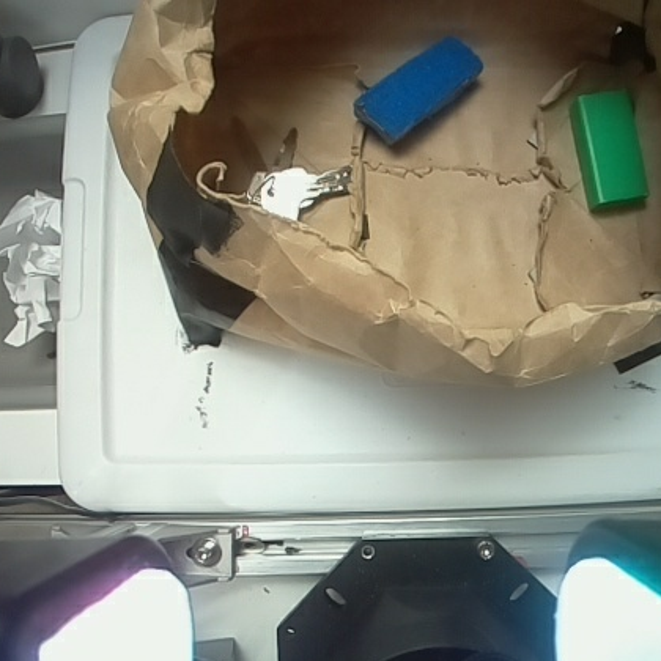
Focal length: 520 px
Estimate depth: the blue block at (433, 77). ~274 mm
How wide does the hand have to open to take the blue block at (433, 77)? ~30 mm
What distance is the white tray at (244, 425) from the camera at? ~287 mm
